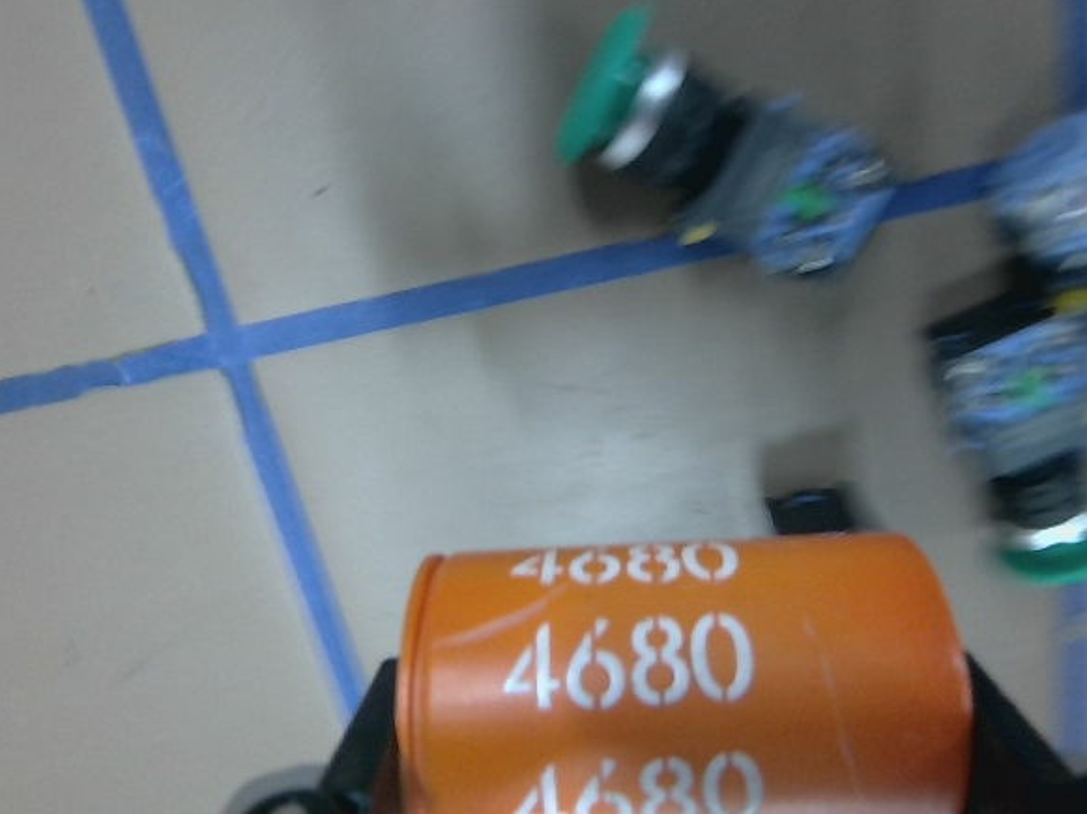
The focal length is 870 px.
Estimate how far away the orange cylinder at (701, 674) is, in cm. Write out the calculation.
Real size ≈ 7.5 cm
Opposite edges: (401, 674), (966, 674)
Size in the image = 966 − 401 = 565 px
Distance from the camera = focal length × real size ÷ size in the image = 870 × 7.5 ÷ 565 = 11.5 cm
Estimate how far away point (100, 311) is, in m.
0.291
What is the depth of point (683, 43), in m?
0.268
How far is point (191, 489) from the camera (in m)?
0.312
